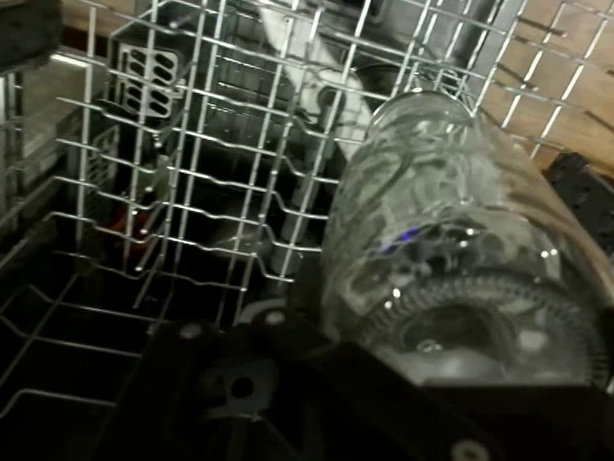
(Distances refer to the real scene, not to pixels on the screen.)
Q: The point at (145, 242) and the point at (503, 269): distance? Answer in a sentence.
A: They're about 462 mm apart.
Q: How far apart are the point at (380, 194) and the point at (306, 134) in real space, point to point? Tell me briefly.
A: 326 mm
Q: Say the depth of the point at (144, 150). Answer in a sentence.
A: It's about 480 mm away.
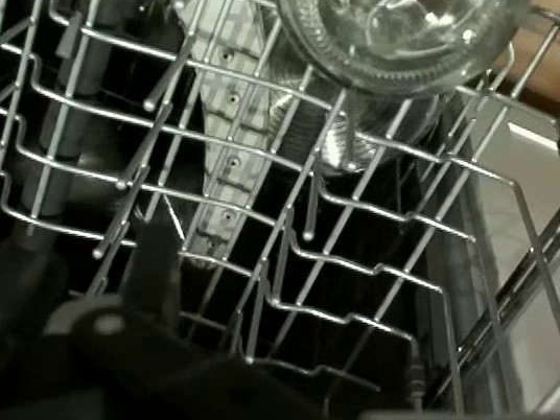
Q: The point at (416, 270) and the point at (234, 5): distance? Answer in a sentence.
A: They're about 198 mm apart.
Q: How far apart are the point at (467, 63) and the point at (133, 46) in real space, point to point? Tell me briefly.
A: 162 mm
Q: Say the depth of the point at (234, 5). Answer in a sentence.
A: It's about 412 mm away.
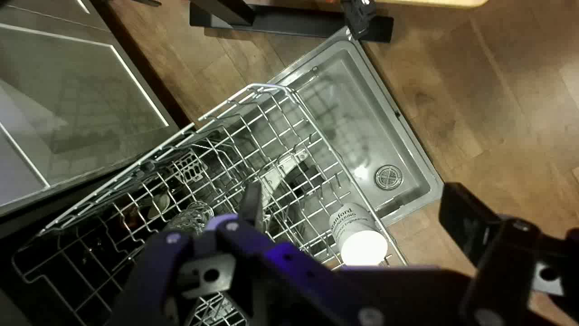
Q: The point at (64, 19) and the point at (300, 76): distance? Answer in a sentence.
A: They're about 677 mm apart.
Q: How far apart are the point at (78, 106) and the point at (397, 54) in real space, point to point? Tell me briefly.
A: 997 mm
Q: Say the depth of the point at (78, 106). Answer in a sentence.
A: It's about 769 mm away.
